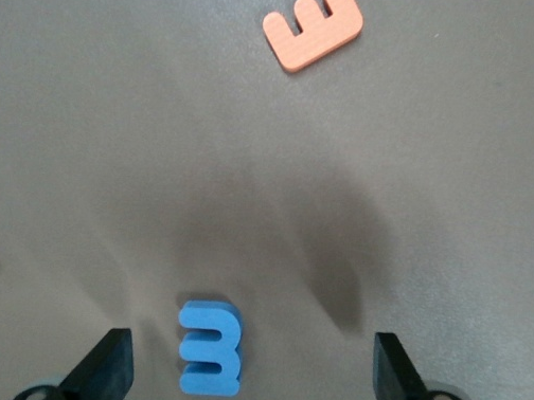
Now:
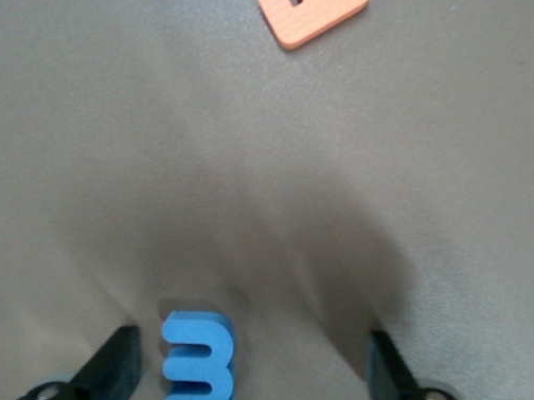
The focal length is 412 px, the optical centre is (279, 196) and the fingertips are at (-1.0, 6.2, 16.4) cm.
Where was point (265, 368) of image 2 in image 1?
[269, 352]
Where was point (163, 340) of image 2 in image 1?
[180, 325]
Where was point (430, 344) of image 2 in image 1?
[416, 333]
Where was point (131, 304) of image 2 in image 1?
[152, 293]
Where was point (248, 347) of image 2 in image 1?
[254, 333]
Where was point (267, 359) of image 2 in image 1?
[271, 343]
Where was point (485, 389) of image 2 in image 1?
[466, 375]
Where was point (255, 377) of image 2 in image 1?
[260, 359]
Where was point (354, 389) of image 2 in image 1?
[348, 373]
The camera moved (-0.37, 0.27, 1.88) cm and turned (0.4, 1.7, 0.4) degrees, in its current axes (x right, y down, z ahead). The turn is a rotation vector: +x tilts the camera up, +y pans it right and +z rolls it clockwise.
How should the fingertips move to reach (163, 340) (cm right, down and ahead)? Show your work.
In image 1: (180, 325)
Lens distortion: small
With the camera's turn undone = (180, 325) rotated by (-0.4, -1.7, -0.4) degrees = (168, 330)
Shift in y = 330 - 340 = -10 px
Pixels from centre = 330 - 196 = 134 px
Depth = (focal length * move down - pixels from centre * move ahead) / shift = (412 * 0.27 - 134 * 1.88) / (-10) = (111.24 - 251.92) / (-10) = -140.68 / (-10) = 14.1 cm
Right of the camera = (x - centre x) * depth / focal length = (163 - 279) * 14.1 / 412 = -4.0 cm
Down from the camera = (y - centre y) * depth / focal length = (340 - 196) * 14.1 / 412 = 4.9 cm
Offset = (right, down, depth) - fingertips = (-4.0, 4.9, 14.1) - (-1.0, 6.2, 16.4) = (-3.0, -1.3, -2.3) cm
Between the fingers? maybe
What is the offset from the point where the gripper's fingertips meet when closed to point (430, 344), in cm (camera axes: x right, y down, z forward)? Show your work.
In image 1: (416, 333)
Lens distortion: small
With the camera's turn undone = (416, 333) rotated by (-0.4, -1.7, -0.4) degrees = (404, 334)
Shift in x = 404 - 430 = -26 px
Pixels from centre = 404 - 279 = 125 px
Depth = (focal length * move right - pixels from centre * move ahead) / shift = (412 * (-0.37) - 125 * 1.88) / (-26) = (-152.44 - 235) / (-26) = -387.44 / (-26) = 14.9 cm
Right of the camera = (x - centre x) * depth / focal length = (430 - 279) * 14.9 / 412 = 5.5 cm
Down from the camera = (y - centre y) * depth / focal length = (344 - 196) * 14.9 / 412 = 5.4 cm
Offset = (right, down, depth) - fingertips = (5.5, 5.4, 14.9) - (-1.0, 6.2, 16.4) = (6.5, -0.8, -1.5) cm
Between the fingers? no
